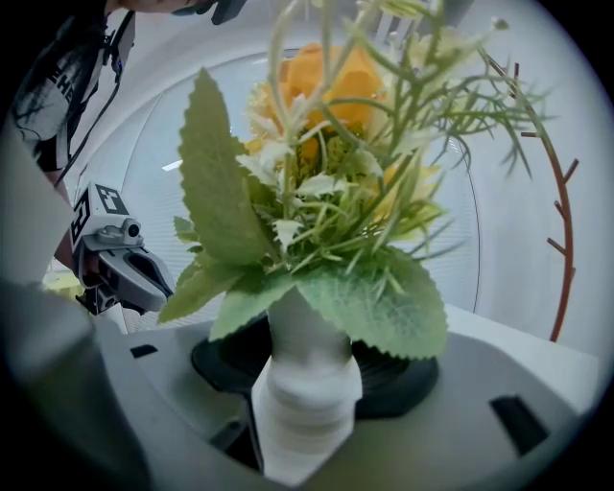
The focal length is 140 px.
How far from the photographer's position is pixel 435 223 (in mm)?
513

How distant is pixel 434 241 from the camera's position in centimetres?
51.0
